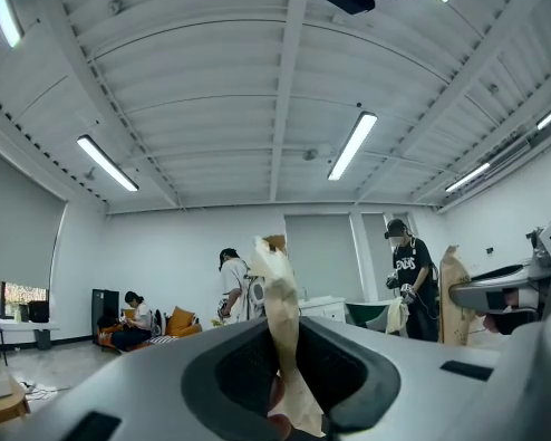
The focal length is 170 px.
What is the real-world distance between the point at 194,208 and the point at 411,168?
4.17 m

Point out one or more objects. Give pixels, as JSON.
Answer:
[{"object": "crumpled beige paper packet", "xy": [284, 316]}]

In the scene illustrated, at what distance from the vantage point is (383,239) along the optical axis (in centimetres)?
338.4

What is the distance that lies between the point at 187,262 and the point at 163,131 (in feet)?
6.88

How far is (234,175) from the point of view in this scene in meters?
2.67

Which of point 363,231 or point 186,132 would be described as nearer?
point 186,132

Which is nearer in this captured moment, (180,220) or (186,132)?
(186,132)

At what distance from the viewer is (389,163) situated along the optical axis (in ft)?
7.63

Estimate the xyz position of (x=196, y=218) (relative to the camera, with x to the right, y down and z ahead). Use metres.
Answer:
(-1.498, -0.056, 3.087)

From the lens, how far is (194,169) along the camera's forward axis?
2416 millimetres

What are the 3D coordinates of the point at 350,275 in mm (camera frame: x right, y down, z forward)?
(1497, 1084, 3041)

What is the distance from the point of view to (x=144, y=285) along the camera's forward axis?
252.0cm

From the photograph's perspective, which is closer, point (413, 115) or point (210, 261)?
point (413, 115)

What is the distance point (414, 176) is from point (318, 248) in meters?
2.49

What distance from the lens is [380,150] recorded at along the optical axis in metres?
2.19

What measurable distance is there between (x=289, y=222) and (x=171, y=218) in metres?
2.32

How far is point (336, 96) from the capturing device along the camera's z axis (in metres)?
1.48

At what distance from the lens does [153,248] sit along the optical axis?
2.78 metres
